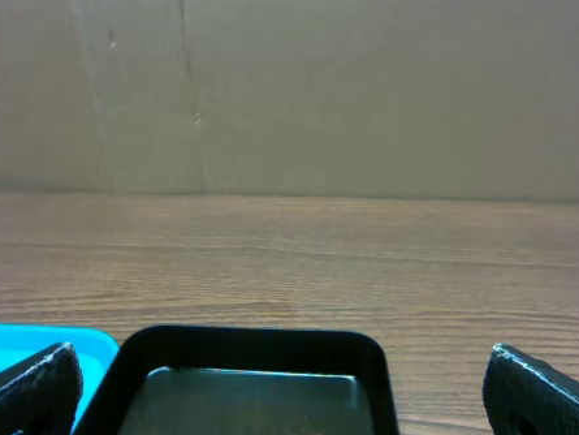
Where along the depth axis is the point at column 515, row 310, counting from the camera? Reply in plain English. About 0.397 meters from the camera.
I want to know how far the point at column 193, row 99 is from the point at column 16, row 93. Reply in plain English. Looks like 0.262 meters.
What's the z-distance of the point at column 143, row 28 from the camera? Reply in plain English. Depth: 0.538 meters.
Compute the depth of the point at column 517, row 261 in camera coordinates. Reply in plain English. 0.473 meters.
What's the camera's distance to the point at column 193, row 99? Reply in plain English. 0.580 meters from the camera.
Checking: how far is the point at column 16, row 93 from my camera right now? Reply in plain English. The depth is 0.593 meters.
